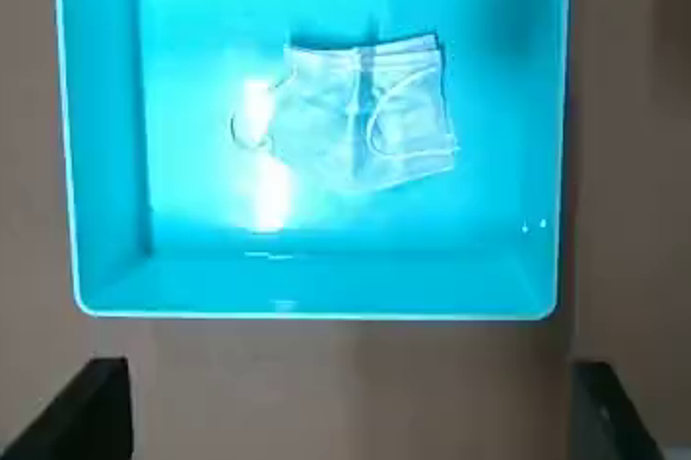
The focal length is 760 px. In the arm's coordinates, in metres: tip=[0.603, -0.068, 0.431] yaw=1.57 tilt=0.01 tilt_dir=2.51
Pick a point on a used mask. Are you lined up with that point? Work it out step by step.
Used mask: pixel (356, 109)
Going straight down, the gripper lands at: (390, 130)
Error right in the image ~ -0.025 m
Error up in the image ~ 0.017 m
Image right, in the arm's axes = (cos(yaw), sin(yaw)) = (cos(1.57), sin(1.57)) = (0.001, 1.000)
Image up, in the arm's axes = (-sin(yaw), cos(yaw)) = (-1.000, 0.001)
Move = error right * image right + error up * image up = -0.025 * (0.001, 1.000) + 0.017 * (-1.000, 0.001) = (-0.017, -0.025) m
New position = tip + move = (0.603, -0.068) + (-0.017, -0.025) = (0.586, -0.093) m
Distance to move = sqrt((-0.017)**2 + (-0.025)**2) = 0.030 m
Lined up (within 0.02 m)? 0.030 >= 0.02, so no
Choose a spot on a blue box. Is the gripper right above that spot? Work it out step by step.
Blue box: pixel (103, 140)
Going straight down, the gripper lands at: (390, 130)
Error right in the image ~ -0.200 m
Error up in the image ~ 0.001 m
Image right, in the arm's axes = (cos(yaw), sin(yaw)) = (cos(1.57), sin(1.57)) = (0.001, 1.000)
Image up, in the arm's axes = (-sin(yaw), cos(yaw)) = (-1.000, 0.001)
Move = error right * image right + error up * image up = -0.200 * (0.001, 1.000) + 0.001 * (-1.000, 0.001) = (-0.001, -0.200) m
New position = tip + move = (0.603, -0.068) + (-0.001, -0.200) = (0.602, -0.268) m
Distance to move = sqrt((-0.001)**2 + (-0.200)**2) = 0.200 m
Lined up (within 0.02 m)? 0.200 >= 0.02, so no
